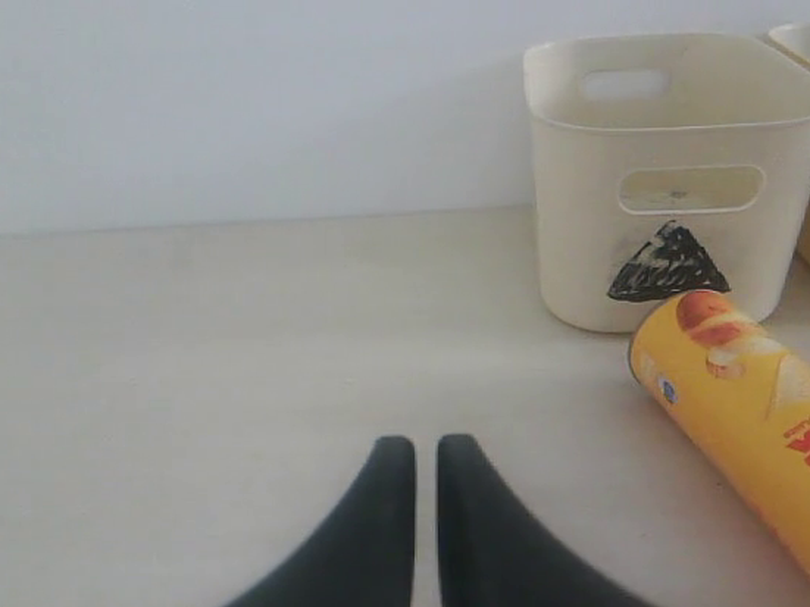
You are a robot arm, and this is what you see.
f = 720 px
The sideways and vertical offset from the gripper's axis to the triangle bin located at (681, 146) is 0.136 metres right and 0.022 metres up.
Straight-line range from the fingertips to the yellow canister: 0.240 metres.
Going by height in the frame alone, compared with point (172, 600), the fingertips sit higher.
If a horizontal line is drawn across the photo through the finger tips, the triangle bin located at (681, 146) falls above it.
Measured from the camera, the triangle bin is 0.397 metres away.
